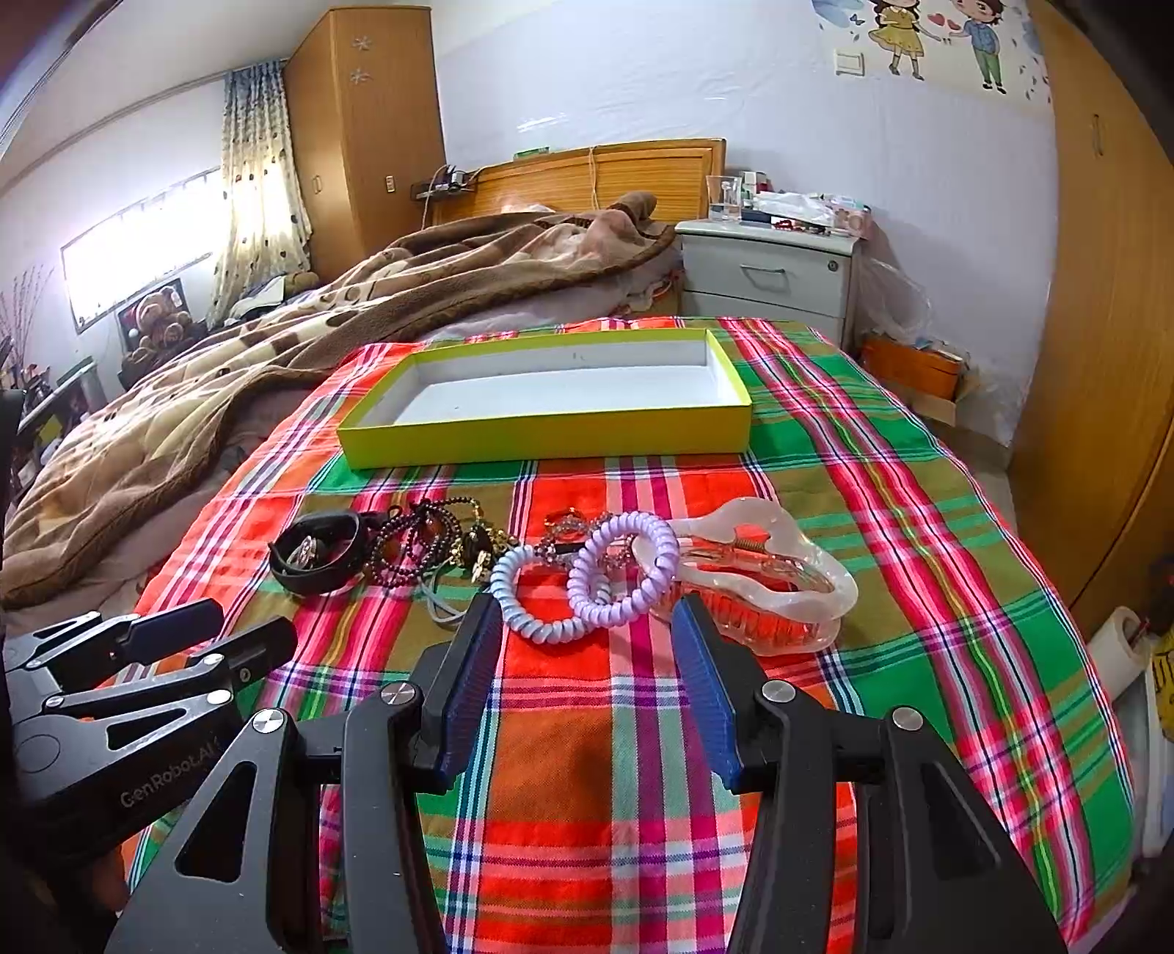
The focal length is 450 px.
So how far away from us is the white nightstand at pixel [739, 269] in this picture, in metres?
0.852
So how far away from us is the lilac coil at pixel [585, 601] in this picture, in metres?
0.175
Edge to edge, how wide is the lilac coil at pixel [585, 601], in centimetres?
5.0
